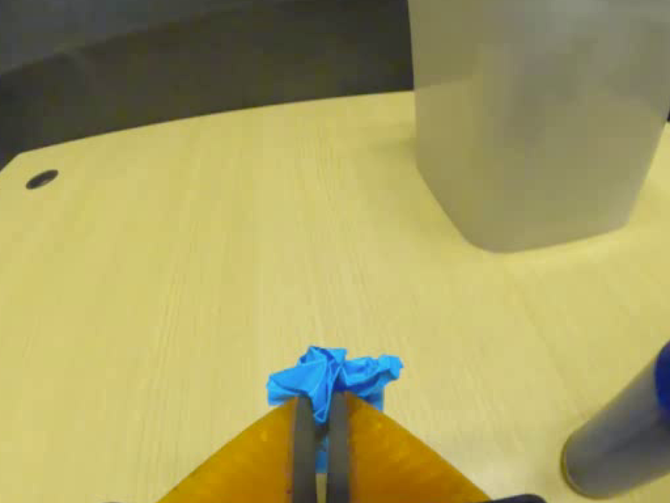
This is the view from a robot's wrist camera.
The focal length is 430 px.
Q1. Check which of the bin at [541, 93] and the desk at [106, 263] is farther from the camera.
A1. the desk

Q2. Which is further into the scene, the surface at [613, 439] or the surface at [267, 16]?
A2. the surface at [267, 16]

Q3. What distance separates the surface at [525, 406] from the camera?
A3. 23.8 cm

